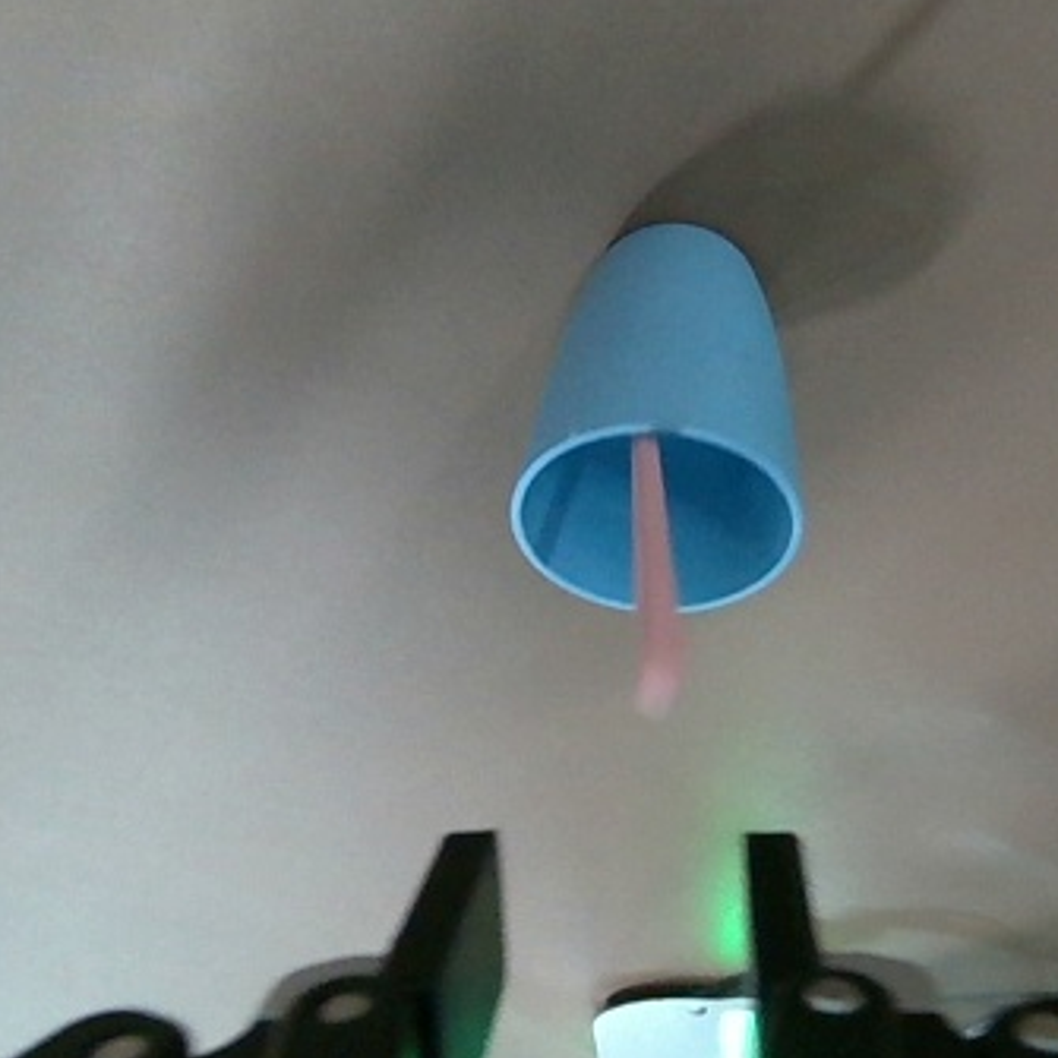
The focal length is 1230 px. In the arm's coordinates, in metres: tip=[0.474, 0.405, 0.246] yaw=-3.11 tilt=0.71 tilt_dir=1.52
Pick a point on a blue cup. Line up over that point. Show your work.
Blue cup: pixel (671, 345)
Where the gripper would land: (710, 5)
Offset right in the image ≈ -0.007 m
Offset up in the image ≈ -0.053 m
Image right, in the arm's axes = (cos(yaw), sin(yaw)) = (cos(-3.11), sin(-3.11)) = (-1.000, -0.032)
Image up, in the arm's axes = (-sin(yaw), cos(yaw)) = (0.032, -1.000)
Move = offset right × image right + offset up × image up = -0.007 × (-1.000, -0.032) + (-0.053) × (0.032, -1.000) = (0.005, 0.053) m
New position = tip + move = (0.474, 0.405) + (0.005, 0.053) = (0.479, 0.458) m
Length of the move = √(0.005² + 0.053²) = 0.053 m
Lined up before moving (within 0.02 m)? 0.053 ≥ 0.02, so no
